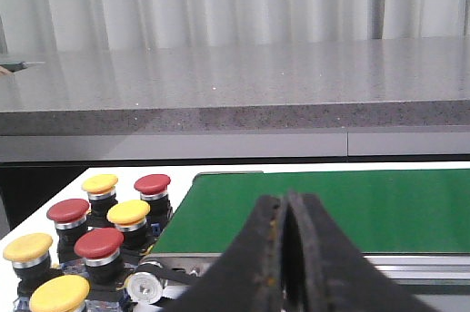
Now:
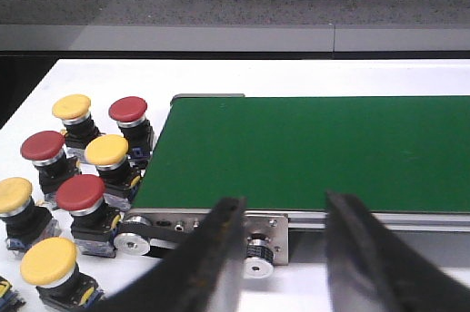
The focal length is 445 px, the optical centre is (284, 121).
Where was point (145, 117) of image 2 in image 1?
[166, 192]
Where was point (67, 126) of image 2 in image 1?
[92, 201]
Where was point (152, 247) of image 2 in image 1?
[161, 297]
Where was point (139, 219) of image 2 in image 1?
[155, 263]
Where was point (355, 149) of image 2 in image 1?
[372, 208]
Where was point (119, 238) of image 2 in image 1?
[133, 279]
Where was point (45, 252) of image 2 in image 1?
[57, 286]
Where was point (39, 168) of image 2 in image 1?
[60, 232]
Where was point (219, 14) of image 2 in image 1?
[241, 121]
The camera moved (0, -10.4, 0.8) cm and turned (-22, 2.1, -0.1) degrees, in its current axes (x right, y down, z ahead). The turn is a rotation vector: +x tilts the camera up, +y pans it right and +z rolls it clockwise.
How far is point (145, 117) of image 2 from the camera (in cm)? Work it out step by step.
In image 1: (166, 192)
Lens distortion: small
With the camera's turn undone = (166, 192) rotated by (22, -2.1, 0.1) degrees = (147, 18)
Parallax in y = 18 − 117 = -99 px
Pixels from centre = 18 − 121 = -103 px
Depth = (focal length × move down − pixels from centre × move ahead) / parallax = (445 × (-10.4) − (-103) × 0.8) / (-99) = (-4628 − (-82.4)) / (-99) = -4545.6 / (-99) = 45.9 cm
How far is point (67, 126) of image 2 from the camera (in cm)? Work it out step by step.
In image 1: (92, 201)
Lens distortion: small
With the camera's turn undone = (92, 201) rotated by (22, -2.1, 0.1) degrees = (71, 27)
Parallax in y = 27 − 126 = -99 px
Pixels from centre = 27 − 121 = -94 px
Depth = (focal length × move down − pixels from centre × move ahead) / parallax = (445 × (-10.4) − (-94) × 0.8) / (-99) = (-4628 − (-75.2)) / (-99) = -4552.8 / (-99) = 46.0 cm
